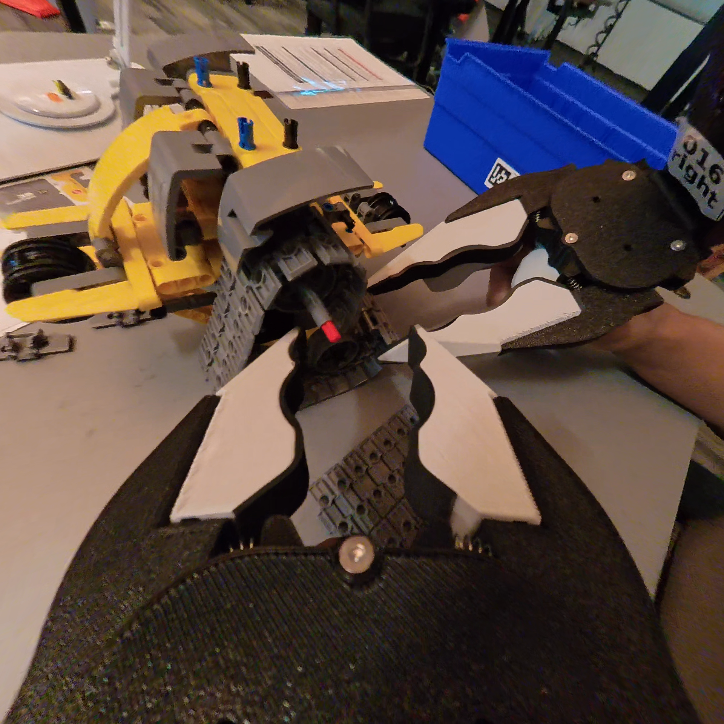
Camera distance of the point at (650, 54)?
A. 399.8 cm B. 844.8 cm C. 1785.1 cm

A.

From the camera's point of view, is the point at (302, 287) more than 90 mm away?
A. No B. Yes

B.

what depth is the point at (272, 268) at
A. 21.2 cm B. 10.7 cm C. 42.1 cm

B.

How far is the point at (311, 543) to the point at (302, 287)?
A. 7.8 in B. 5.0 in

B.

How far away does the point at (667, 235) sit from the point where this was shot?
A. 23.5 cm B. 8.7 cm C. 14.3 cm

C.

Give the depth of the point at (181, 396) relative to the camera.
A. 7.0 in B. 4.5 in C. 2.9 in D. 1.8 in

A.

